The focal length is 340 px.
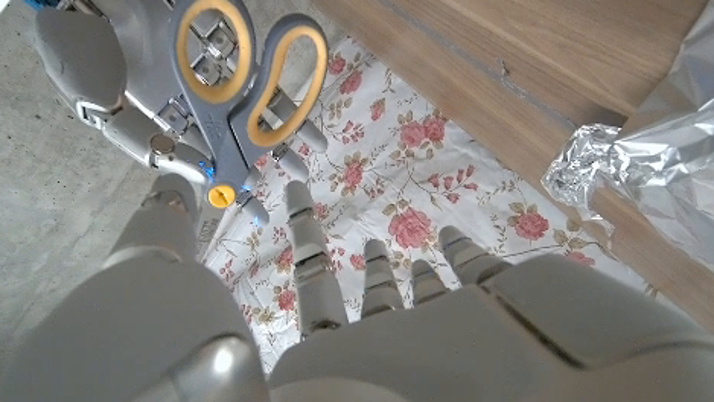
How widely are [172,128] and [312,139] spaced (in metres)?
0.105

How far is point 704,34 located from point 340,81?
2.454 ft

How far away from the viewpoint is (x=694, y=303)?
1.513ft

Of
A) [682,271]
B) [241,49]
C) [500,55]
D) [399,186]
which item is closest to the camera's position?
[241,49]

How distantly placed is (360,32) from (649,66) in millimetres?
604

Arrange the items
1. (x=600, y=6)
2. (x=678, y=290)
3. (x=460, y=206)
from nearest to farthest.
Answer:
1. (x=600, y=6)
2. (x=678, y=290)
3. (x=460, y=206)

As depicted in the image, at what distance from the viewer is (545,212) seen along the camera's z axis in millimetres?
615

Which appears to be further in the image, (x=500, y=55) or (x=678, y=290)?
(x=678, y=290)

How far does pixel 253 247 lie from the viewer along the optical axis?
0.902 metres

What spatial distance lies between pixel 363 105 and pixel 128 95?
0.647 m

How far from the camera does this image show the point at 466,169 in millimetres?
694

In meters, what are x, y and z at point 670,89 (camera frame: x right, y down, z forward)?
(0.187, -0.060, 0.231)

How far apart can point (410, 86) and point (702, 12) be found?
23.20 inches

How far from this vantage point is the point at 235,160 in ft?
0.662

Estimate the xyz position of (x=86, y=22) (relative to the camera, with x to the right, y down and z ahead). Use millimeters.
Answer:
(-154, -93, 185)

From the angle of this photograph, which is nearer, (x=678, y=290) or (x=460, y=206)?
(x=678, y=290)

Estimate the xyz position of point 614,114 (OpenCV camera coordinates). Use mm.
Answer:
(211, -64, 311)

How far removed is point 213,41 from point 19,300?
1.146 metres

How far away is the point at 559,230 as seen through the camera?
60.1 cm

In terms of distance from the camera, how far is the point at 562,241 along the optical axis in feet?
1.951

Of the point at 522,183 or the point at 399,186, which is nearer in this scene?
the point at 522,183

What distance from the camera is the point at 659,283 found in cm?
49.9

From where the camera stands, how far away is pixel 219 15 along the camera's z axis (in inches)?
9.27
